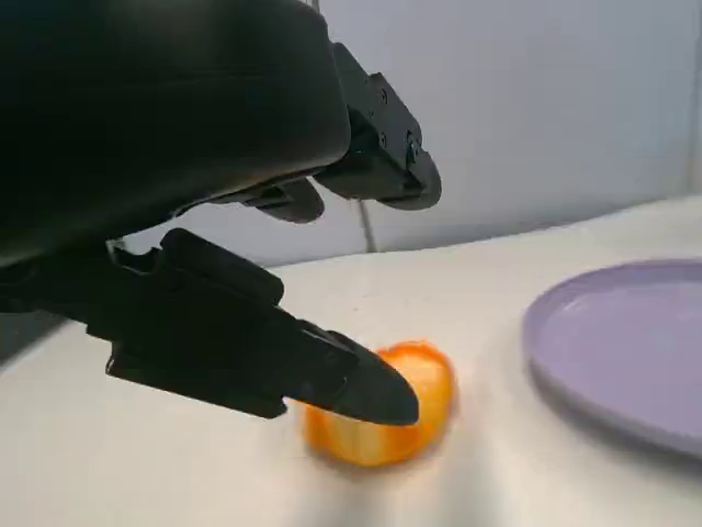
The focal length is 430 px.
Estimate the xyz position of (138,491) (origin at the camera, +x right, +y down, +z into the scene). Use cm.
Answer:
(-14.3, 14.9, 28.0)

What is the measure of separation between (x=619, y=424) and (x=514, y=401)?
64mm

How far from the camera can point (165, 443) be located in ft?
1.064

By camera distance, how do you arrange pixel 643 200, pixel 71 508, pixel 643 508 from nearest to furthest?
1. pixel 643 508
2. pixel 71 508
3. pixel 643 200

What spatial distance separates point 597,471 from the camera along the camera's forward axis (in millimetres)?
222

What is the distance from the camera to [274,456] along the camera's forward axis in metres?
0.285

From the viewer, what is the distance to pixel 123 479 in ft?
0.966

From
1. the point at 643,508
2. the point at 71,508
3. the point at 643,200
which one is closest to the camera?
the point at 643,508

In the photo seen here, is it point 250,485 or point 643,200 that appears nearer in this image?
point 250,485

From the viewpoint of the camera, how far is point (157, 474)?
29.0 centimetres

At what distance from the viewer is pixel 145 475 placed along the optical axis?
0.960ft

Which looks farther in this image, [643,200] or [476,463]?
[643,200]

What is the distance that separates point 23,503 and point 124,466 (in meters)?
0.067

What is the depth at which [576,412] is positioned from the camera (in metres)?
0.261

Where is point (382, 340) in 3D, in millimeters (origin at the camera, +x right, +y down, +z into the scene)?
(23, 69, 392)

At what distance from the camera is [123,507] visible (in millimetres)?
270

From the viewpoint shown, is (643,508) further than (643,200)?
No

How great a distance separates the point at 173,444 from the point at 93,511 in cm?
6.2

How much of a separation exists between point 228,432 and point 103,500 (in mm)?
87

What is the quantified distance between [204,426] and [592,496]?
263mm

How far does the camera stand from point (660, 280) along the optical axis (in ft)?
1.201

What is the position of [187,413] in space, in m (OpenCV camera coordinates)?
(-0.139, 0.122, 0.353)
